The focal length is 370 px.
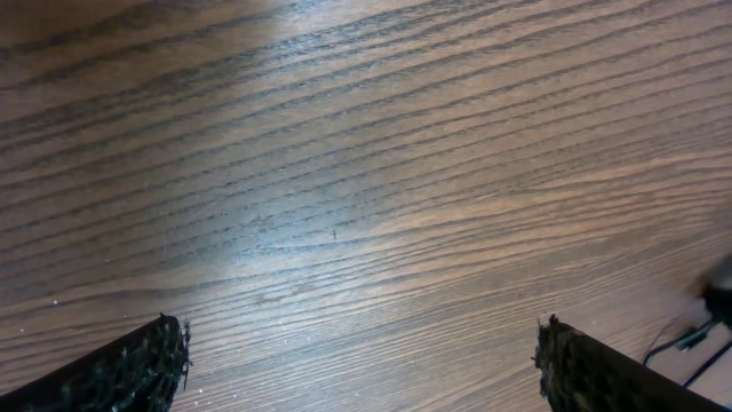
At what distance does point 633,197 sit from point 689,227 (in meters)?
0.08

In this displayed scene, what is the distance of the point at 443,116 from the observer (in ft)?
0.54

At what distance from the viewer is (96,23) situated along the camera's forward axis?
114 millimetres

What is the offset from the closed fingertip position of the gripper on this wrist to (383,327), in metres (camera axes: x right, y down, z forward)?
(0.010, 0.039, 0.127)

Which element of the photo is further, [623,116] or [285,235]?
[623,116]

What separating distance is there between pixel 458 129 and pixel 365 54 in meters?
0.06

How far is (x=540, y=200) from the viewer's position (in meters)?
0.21

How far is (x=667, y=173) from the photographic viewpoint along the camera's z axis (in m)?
0.23

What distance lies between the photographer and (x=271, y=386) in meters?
0.22

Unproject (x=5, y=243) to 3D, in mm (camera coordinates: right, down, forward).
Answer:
(-136, 14, 137)

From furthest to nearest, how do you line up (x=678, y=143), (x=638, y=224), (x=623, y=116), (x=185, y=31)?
(x=638, y=224), (x=678, y=143), (x=623, y=116), (x=185, y=31)

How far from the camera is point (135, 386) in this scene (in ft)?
0.26

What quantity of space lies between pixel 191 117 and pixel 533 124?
0.15 m

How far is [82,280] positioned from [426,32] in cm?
17.3

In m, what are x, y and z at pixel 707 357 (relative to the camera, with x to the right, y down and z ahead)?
(0.371, 0.165, 0.403)

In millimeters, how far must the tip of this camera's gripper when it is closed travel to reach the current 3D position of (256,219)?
88

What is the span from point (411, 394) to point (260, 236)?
0.579ft

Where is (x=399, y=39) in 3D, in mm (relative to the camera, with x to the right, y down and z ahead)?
(12, -65, 143)

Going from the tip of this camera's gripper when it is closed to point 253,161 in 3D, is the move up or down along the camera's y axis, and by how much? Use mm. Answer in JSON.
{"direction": "up", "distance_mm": 52}

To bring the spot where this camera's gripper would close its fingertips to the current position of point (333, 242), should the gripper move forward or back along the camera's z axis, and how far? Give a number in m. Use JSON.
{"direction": "forward", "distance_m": 0.086}

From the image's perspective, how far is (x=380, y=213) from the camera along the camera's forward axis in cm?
18.1

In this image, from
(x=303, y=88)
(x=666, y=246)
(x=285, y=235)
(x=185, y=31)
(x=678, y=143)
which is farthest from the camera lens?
(x=666, y=246)

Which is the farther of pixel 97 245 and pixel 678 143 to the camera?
pixel 678 143

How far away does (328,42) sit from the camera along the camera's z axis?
0.14m

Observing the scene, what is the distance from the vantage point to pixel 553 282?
0.823ft

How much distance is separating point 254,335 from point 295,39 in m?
0.15

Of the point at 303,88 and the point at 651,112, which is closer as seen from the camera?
the point at 303,88
